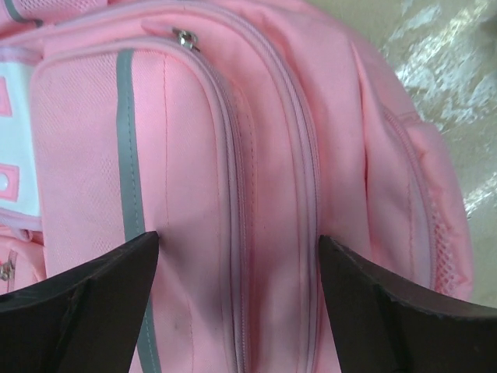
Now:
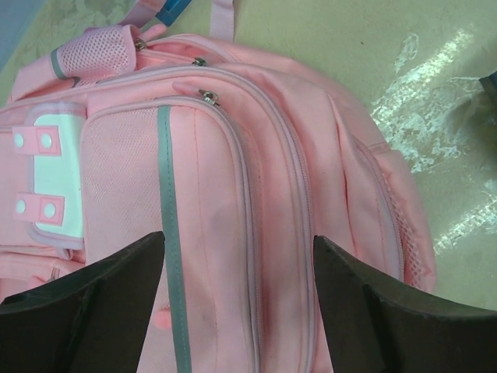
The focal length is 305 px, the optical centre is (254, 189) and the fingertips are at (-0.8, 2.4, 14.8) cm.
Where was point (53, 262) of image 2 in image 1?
[9, 243]
